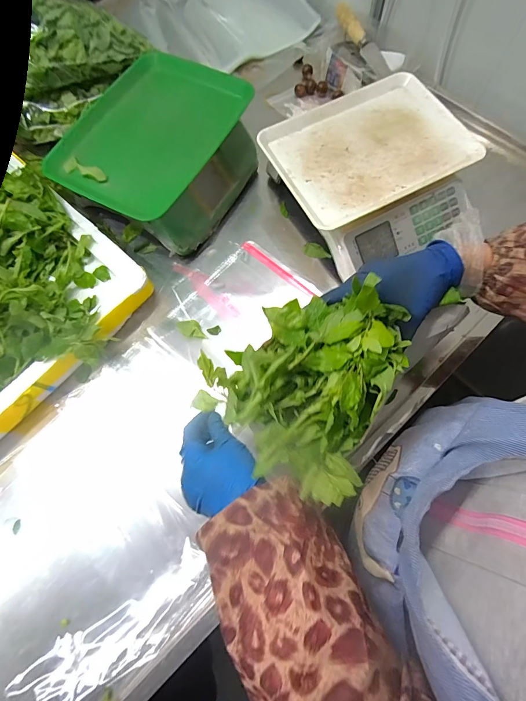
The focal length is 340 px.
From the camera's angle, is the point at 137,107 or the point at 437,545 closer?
the point at 437,545

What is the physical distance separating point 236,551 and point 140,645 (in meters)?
0.245

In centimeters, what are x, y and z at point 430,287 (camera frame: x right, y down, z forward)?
(16.5, -6.2, 33.6)

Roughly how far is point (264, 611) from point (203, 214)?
52.3 cm

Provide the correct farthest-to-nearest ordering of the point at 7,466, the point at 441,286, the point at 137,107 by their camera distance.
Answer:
1. the point at 137,107
2. the point at 7,466
3. the point at 441,286

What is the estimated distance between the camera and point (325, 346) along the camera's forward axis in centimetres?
30.5

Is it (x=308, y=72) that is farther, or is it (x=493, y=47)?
(x=308, y=72)

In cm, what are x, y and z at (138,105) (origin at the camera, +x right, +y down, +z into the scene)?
(-20.0, -39.2, 54.6)

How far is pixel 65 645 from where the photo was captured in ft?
1.292

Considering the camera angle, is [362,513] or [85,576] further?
[85,576]

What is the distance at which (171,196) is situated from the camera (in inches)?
19.69

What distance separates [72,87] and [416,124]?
22.45 inches

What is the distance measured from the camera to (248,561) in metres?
0.271

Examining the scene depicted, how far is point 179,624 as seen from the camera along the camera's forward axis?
39.7cm

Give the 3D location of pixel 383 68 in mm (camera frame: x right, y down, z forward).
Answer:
(206, -481, 581)

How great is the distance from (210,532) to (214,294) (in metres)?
0.360

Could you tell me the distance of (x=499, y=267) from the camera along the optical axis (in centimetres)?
32.5

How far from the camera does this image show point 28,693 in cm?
38.2

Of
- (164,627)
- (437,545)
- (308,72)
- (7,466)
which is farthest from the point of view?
(308,72)

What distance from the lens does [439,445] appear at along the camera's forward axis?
0.360 meters

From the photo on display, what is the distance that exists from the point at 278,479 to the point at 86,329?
1.096 ft

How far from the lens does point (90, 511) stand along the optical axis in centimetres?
44.4

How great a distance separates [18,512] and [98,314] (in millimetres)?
280
